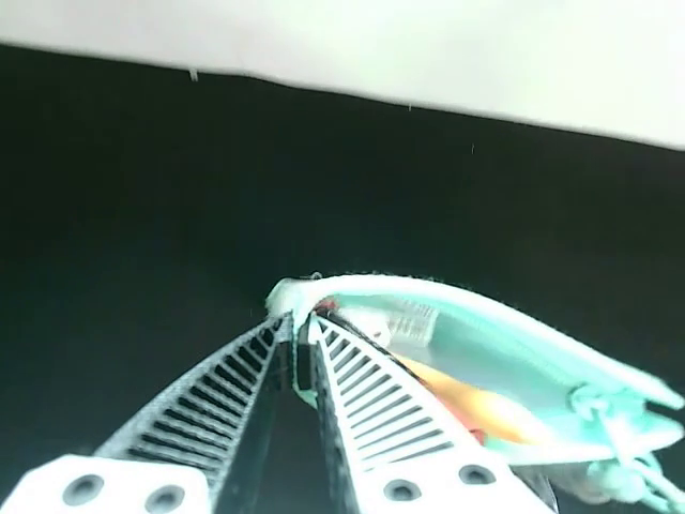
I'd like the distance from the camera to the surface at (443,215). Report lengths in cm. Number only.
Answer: 38.7
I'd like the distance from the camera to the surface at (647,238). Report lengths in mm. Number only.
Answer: 398
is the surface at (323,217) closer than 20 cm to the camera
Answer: no
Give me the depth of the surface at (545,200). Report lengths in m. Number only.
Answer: 0.401
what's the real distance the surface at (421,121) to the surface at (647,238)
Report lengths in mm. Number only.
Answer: 209
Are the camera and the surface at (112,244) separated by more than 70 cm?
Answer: no
